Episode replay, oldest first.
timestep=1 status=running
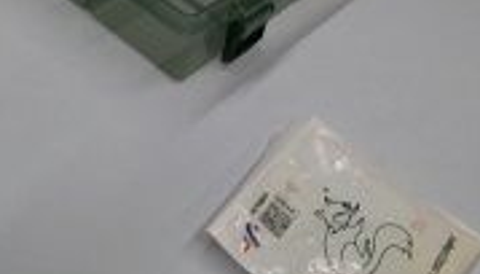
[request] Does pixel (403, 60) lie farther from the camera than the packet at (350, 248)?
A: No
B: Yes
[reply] B
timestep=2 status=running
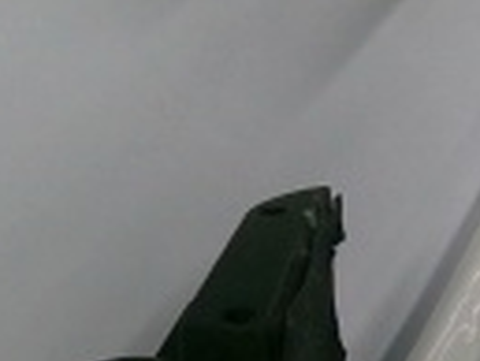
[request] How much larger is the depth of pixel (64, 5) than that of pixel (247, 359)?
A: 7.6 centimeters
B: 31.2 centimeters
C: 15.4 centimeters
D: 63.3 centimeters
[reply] A
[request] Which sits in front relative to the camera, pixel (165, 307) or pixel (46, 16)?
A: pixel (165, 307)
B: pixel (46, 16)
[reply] A
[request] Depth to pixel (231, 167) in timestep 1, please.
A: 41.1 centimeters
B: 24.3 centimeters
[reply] B
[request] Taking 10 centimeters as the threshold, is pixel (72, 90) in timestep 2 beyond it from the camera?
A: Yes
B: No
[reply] A
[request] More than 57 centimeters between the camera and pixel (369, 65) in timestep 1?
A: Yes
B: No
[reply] B
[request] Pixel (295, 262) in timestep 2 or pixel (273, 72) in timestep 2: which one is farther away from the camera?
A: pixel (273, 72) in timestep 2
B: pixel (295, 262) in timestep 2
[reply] A
